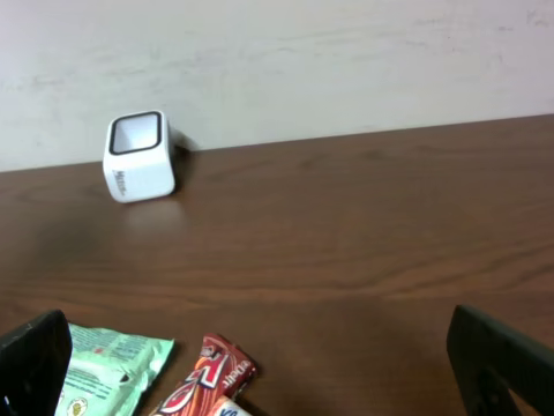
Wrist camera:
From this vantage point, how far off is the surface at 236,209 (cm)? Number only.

44.6

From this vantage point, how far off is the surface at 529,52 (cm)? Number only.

52.5

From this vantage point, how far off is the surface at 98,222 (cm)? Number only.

46.3

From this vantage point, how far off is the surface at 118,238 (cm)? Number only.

42.8

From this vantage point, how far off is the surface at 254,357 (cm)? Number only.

27.5

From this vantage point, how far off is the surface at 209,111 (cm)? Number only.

57.9

